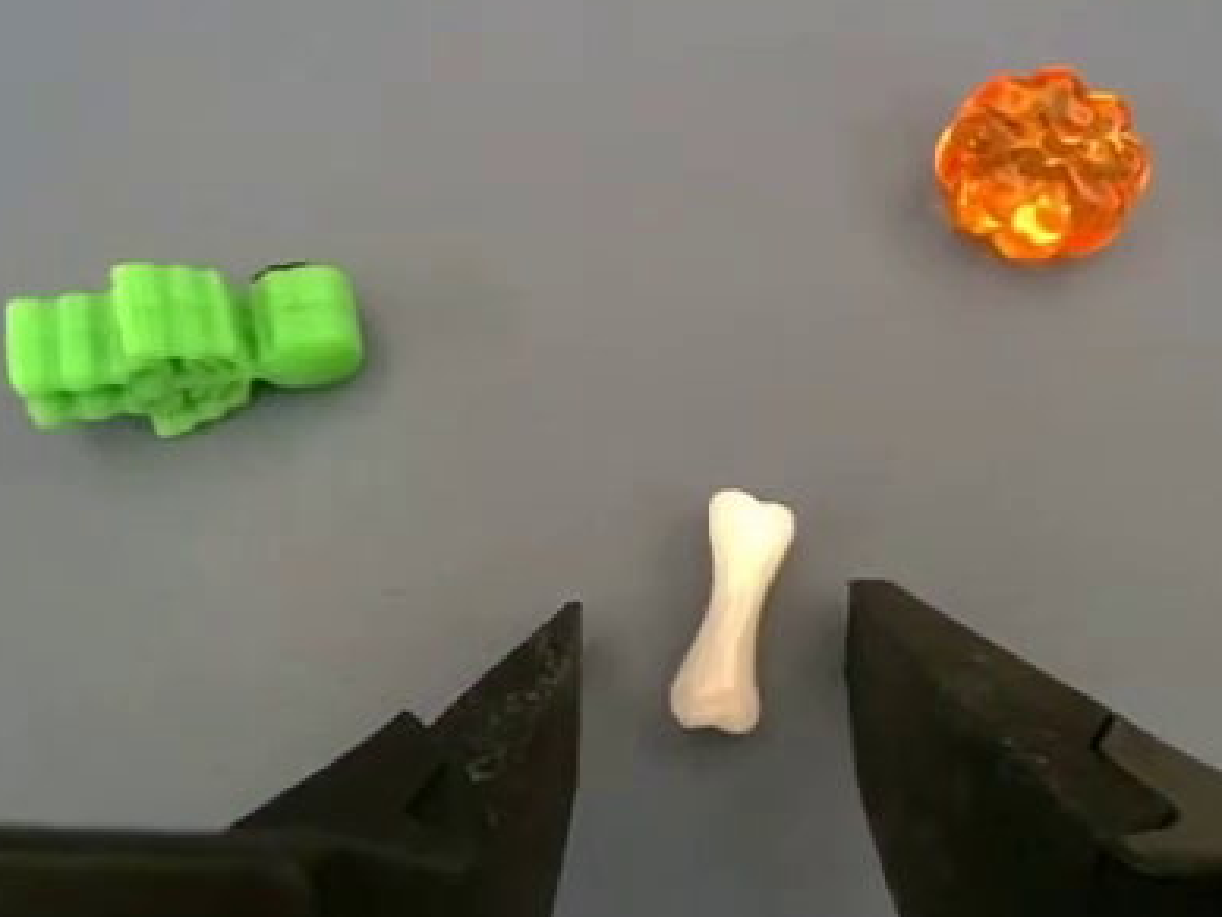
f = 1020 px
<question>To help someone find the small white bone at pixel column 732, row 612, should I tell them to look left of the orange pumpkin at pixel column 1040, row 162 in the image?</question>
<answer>yes</answer>
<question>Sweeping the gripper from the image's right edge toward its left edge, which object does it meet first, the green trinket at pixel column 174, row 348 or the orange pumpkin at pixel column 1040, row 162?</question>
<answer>the orange pumpkin</answer>
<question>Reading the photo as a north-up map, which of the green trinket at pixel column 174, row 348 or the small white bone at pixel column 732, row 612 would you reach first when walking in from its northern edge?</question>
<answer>the green trinket</answer>
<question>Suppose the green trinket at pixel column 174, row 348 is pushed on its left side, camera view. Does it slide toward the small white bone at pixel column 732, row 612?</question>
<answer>yes</answer>
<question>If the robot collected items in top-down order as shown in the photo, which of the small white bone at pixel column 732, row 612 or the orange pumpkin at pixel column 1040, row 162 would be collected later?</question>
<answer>the small white bone</answer>
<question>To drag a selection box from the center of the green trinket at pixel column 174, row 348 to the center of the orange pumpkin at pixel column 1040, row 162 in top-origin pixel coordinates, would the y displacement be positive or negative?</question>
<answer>negative</answer>
